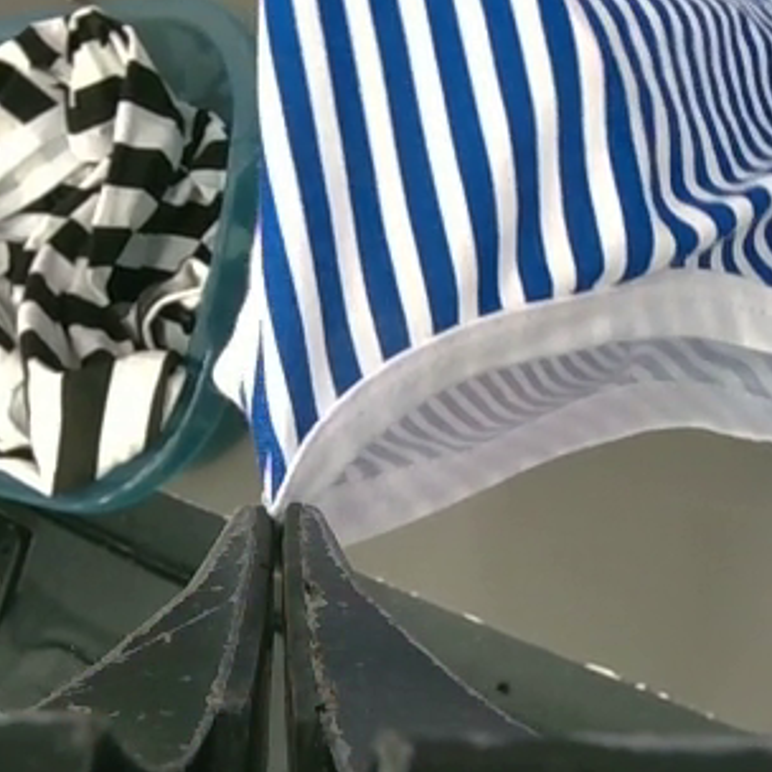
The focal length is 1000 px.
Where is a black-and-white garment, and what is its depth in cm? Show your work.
Location: (82, 189)
Edge pixels: (13, 477), (116, 24)
Span in the image = √((116 − 13)² + (477 − 24)²) = 465 px
True span ≈ 21.8 cm
Distance = focal length × true span ÷ span in the image = 1000 × 21.8 ÷ 465 = 46.9 cm
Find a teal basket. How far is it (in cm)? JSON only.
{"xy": [194, 39], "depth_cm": 47.5}
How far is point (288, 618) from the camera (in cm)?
10.4
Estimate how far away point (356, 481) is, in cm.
16.5
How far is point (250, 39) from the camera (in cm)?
44.8
